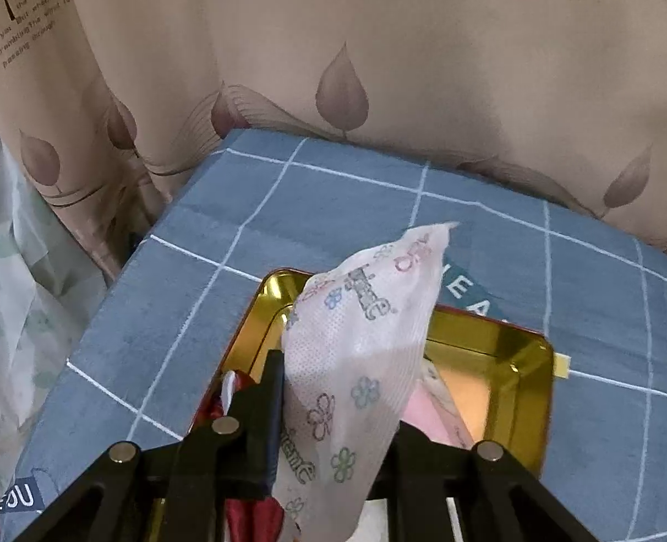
Find the depth of the gold tin box at pixel [520, 374]. Use centimeters. Just the number. If it isn't there, say 'NOT_FOUND'.
=> 18.4
what depth is the leaf-printed curtain at pixel [421, 55] at
Use centimeters. Just the number. If it isn't there, say 'NOT_FOUND'.
=> 20.9
